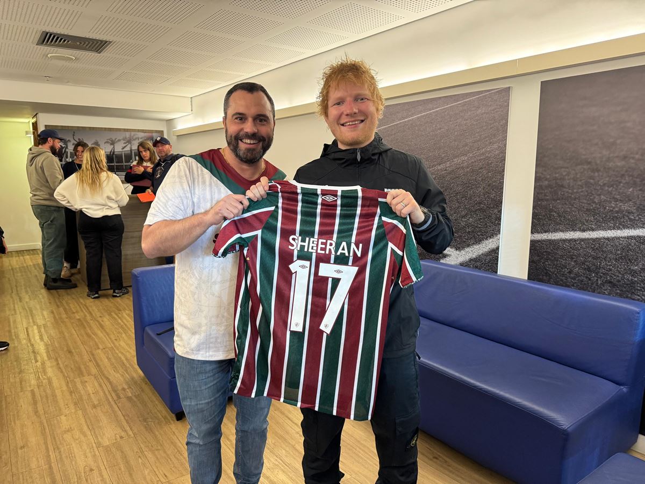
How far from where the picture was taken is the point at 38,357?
3.47 metres

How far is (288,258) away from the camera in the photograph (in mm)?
1406

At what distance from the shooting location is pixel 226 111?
5.06ft

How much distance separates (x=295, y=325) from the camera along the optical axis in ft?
4.60

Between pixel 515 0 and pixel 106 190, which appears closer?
pixel 515 0

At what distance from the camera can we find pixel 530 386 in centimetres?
205

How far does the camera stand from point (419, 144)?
3.70 m

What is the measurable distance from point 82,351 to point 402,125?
338 cm

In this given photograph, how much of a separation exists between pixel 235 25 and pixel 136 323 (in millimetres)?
2669

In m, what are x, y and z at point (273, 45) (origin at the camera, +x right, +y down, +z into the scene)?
(-0.51, -2.04, 4.45)

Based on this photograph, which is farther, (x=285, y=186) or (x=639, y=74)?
(x=639, y=74)

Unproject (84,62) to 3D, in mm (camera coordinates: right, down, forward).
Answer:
(-2869, -2158, 5148)

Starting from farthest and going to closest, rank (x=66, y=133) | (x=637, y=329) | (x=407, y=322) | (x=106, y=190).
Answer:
(x=66, y=133) → (x=106, y=190) → (x=637, y=329) → (x=407, y=322)

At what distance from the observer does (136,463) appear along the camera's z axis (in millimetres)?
2195

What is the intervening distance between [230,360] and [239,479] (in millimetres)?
540

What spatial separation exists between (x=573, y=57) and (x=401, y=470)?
8.32ft

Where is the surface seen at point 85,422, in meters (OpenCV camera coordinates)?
(-1.42, 1.08, 2.56)

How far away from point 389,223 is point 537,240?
2.04 m

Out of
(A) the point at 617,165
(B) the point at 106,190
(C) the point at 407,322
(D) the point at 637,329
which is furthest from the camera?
(B) the point at 106,190

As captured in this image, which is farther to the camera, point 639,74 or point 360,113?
point 639,74

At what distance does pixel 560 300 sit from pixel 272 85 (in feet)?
14.8

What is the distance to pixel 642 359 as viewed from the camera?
2.11 metres

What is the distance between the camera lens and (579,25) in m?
2.62
